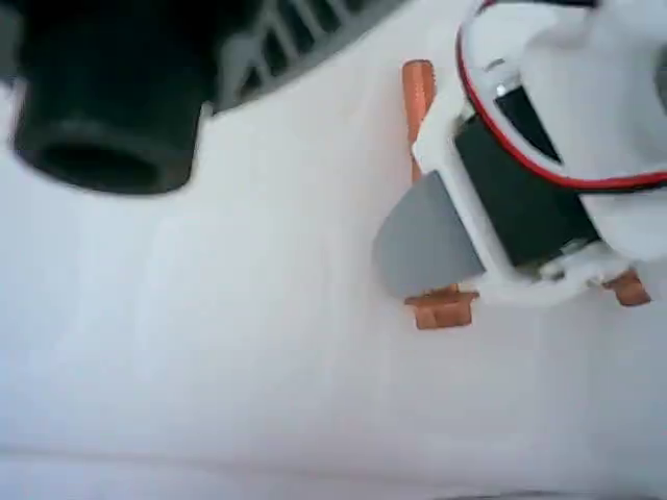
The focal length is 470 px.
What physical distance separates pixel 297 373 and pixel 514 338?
0.127 m

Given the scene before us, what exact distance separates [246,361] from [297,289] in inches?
2.13

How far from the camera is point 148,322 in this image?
29.1 cm

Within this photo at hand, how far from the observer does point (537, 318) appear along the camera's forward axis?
10.40 inches

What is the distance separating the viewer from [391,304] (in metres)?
0.273

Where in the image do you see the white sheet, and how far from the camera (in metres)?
[210,345], 0.286 metres

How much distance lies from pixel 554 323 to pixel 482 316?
4.0 centimetres

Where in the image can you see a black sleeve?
(105, 94)

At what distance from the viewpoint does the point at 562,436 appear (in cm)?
26.2

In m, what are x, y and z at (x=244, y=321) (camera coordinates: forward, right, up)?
(0.283, -0.060, -0.043)

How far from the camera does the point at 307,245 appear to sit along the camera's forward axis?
0.914 ft

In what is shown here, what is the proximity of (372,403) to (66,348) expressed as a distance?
19.5 centimetres

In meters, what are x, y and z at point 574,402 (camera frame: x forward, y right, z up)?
(0.262, 0.128, -0.084)

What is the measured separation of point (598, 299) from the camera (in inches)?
10.28

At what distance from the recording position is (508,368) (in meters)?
0.266

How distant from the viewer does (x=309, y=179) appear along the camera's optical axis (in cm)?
27.9

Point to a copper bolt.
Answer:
(417,93)
